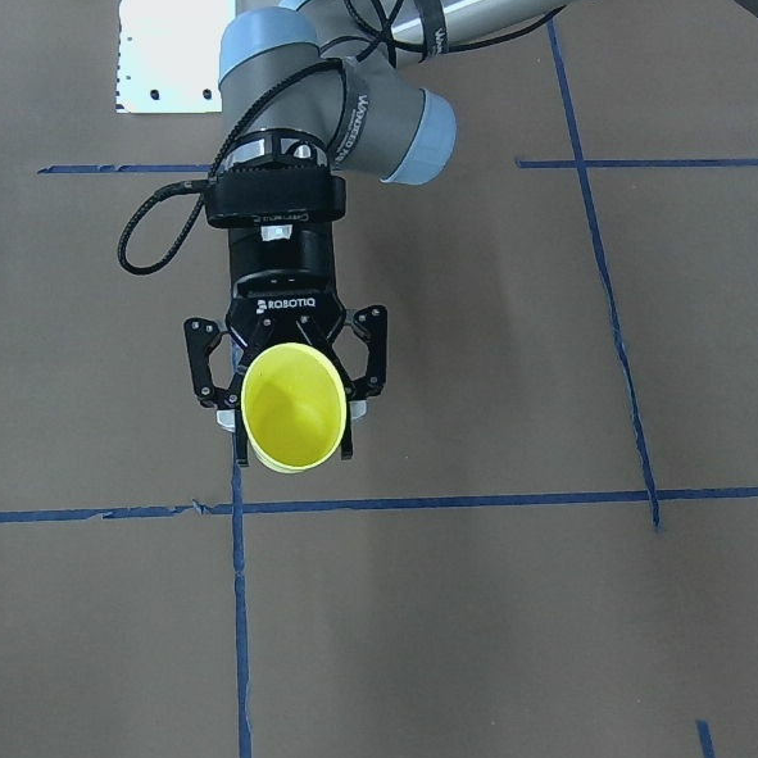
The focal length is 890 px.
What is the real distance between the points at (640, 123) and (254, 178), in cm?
69.6
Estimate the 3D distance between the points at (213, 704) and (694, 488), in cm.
50.2
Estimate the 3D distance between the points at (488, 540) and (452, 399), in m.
0.146
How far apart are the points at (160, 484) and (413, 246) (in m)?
0.378
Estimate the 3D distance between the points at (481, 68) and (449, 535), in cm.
58.8
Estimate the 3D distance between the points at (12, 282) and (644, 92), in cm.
77.2
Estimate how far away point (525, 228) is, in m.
0.979
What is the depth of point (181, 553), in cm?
81.4
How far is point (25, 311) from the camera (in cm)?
91.3
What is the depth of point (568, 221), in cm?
98.7
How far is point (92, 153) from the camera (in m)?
1.002
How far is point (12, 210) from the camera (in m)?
0.961
